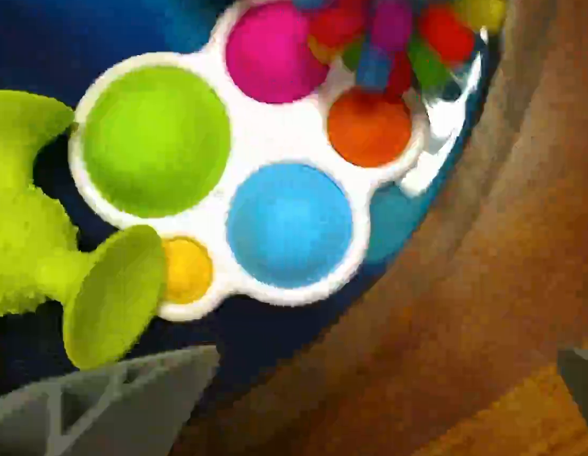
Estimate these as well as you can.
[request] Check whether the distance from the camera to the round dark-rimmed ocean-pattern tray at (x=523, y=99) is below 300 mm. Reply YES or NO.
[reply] YES
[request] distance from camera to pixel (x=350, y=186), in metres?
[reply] 0.200 m
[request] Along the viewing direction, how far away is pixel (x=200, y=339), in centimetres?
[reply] 21.1 cm
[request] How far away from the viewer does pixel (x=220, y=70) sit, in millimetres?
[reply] 209 mm
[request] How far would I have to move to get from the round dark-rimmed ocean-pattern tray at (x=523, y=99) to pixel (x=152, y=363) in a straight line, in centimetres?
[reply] 14.0 cm
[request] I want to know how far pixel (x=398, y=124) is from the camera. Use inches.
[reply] 7.8 in
